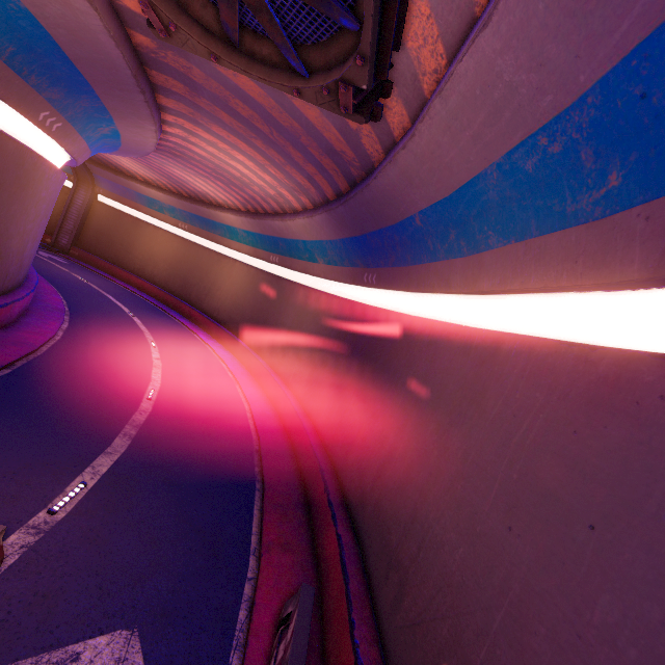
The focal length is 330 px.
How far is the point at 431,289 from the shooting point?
10.0 meters

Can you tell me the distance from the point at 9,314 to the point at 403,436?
17.9 m

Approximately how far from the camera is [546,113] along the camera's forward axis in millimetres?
4668

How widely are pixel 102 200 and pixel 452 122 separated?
48.3m

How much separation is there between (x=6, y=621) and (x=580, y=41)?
1144 cm

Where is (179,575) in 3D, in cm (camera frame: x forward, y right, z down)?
(739, -341, 540)

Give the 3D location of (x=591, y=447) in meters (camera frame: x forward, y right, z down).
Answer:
(3.94, 3.07, 1.36)

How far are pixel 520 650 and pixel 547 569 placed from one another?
0.92 meters

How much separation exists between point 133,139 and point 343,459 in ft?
60.0

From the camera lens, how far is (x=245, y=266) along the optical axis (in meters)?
31.5

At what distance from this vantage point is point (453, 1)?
5.01m

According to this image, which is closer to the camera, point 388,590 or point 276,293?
point 388,590

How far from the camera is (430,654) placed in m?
5.03

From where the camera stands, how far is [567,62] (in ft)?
13.1

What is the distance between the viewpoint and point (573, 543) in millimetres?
3660

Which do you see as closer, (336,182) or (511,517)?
(511,517)

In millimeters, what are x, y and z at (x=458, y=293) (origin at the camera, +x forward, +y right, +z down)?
(8758, 3325, -1026)

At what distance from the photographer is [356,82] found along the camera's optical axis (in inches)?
251

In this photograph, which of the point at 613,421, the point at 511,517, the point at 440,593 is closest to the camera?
the point at 613,421

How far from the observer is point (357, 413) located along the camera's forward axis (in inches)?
489

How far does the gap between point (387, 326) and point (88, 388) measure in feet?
39.9

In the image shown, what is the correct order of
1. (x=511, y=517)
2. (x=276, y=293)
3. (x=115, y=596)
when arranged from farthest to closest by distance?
1. (x=276, y=293)
2. (x=115, y=596)
3. (x=511, y=517)
